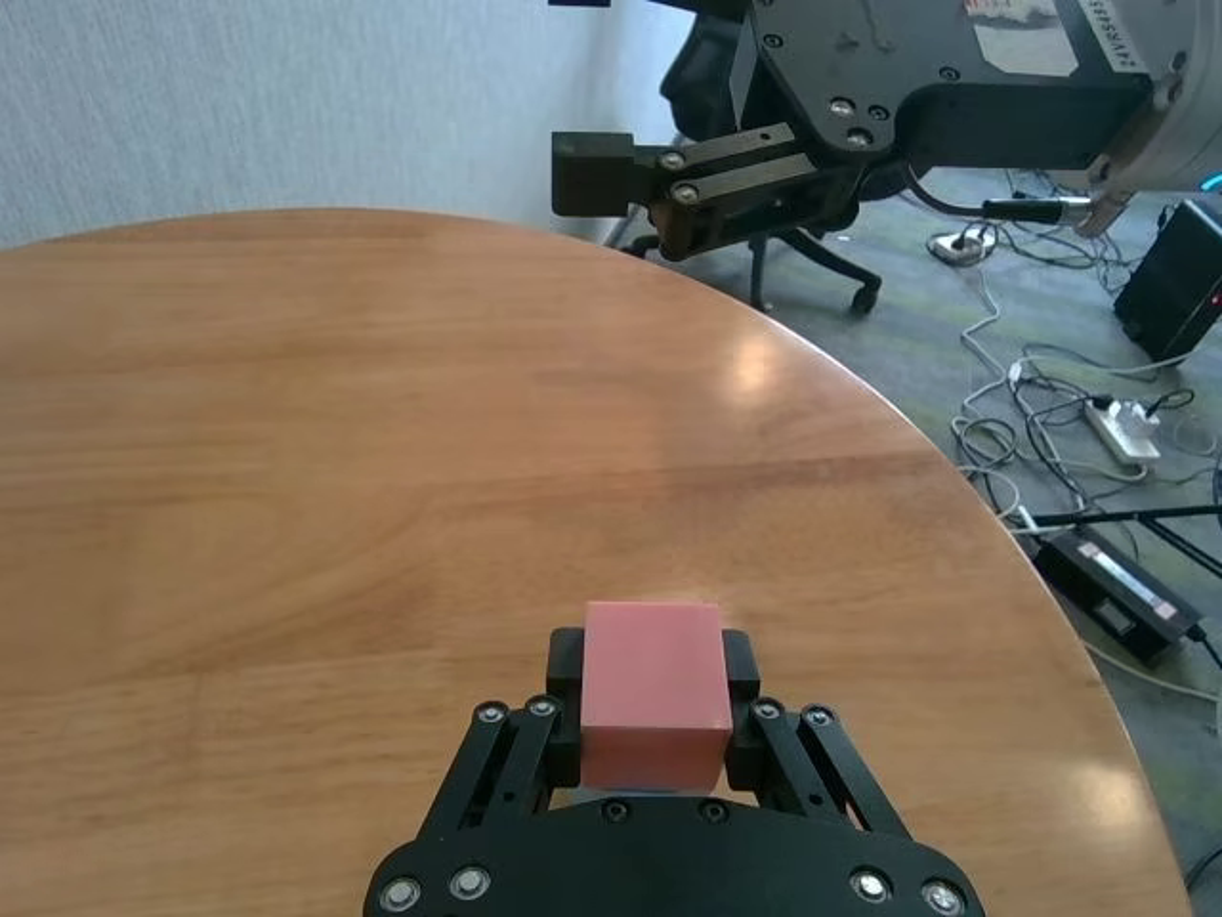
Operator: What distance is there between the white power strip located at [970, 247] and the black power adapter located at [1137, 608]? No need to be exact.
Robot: 1.09 m.
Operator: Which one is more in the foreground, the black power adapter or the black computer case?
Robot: The black power adapter.
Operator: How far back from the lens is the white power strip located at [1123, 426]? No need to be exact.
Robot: 1.44 m.
